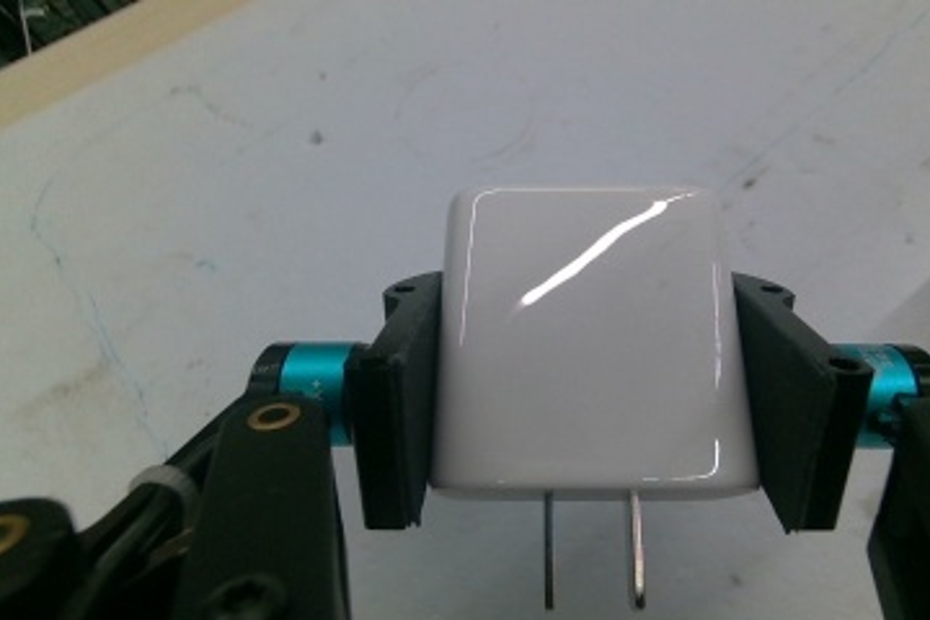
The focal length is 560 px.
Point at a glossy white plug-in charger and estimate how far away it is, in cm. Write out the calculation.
Location: (595, 404)
Edge pixels: (443, 343), (737, 343)
Size in the image = 737 − 443 = 294 px
Actual size ≈ 4.0 cm
Distance from the camera = focal length × actual size ÷ size in the image = 560 × 4.0 ÷ 294 = 7.6 cm
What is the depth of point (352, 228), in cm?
18.3
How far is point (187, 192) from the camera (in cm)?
19.6
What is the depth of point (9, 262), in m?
0.188
